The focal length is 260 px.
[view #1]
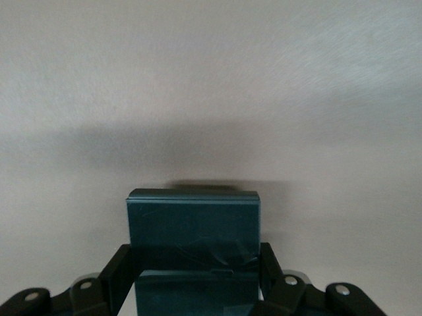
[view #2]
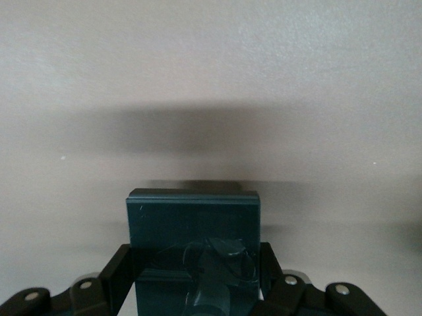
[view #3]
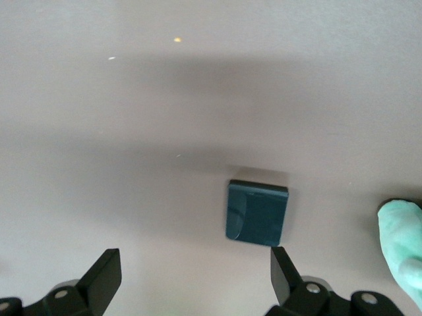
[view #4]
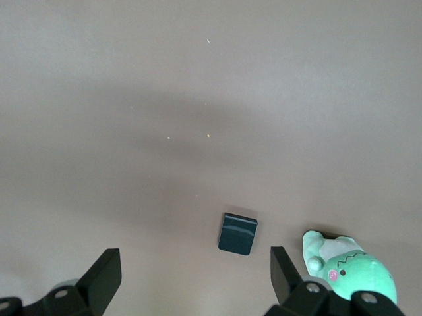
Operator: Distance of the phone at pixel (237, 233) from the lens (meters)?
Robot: approx. 0.546 metres
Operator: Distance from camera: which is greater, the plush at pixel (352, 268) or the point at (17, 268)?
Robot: the point at (17, 268)
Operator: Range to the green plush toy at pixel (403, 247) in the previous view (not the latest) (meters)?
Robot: approx. 0.231 metres
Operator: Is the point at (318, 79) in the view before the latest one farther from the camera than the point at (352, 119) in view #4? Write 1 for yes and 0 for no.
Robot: 0
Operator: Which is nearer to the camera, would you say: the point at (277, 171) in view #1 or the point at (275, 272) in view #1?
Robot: the point at (275, 272) in view #1
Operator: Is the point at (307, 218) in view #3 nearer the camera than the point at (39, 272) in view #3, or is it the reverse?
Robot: the point at (307, 218) in view #3
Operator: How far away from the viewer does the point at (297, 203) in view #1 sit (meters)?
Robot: approx. 0.159 metres
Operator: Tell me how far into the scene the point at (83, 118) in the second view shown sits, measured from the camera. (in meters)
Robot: approx. 0.165 metres
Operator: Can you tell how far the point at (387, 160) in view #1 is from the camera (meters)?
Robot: approx. 0.148 metres
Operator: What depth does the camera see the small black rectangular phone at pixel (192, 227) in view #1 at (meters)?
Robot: approx. 0.136 metres
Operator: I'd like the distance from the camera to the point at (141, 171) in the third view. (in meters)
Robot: approx. 0.346 metres
